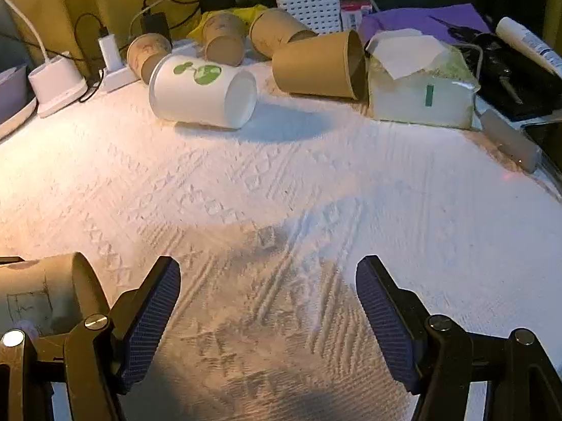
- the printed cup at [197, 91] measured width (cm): 5.5
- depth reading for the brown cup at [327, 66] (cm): 25.9
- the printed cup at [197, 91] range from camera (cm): 25.1
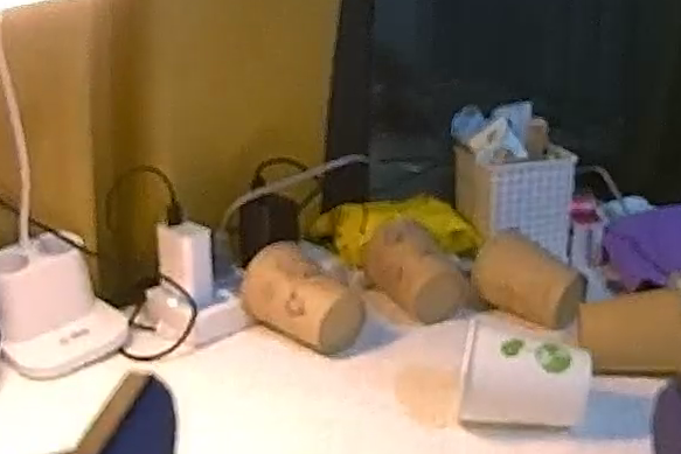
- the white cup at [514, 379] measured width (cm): 5.8
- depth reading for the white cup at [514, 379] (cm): 43.7
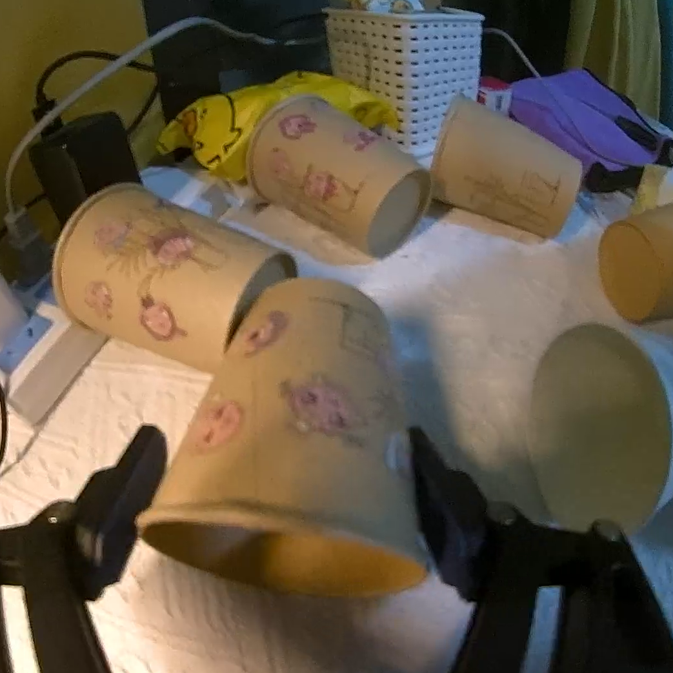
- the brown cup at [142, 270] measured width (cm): 5.6
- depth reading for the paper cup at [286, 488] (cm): 6.8
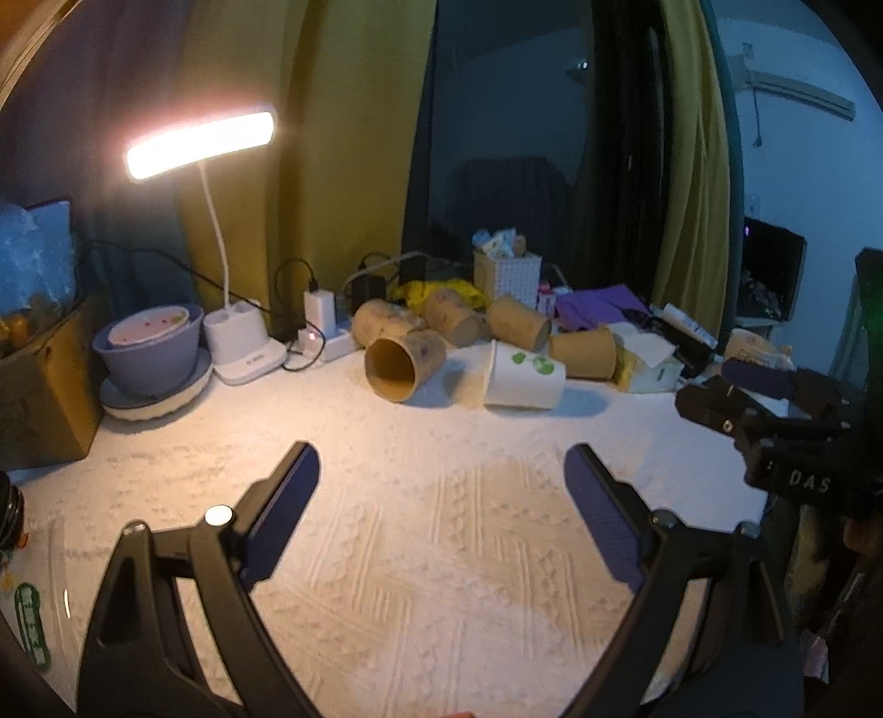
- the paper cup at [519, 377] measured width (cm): 5.8
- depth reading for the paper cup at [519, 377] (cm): 33.3
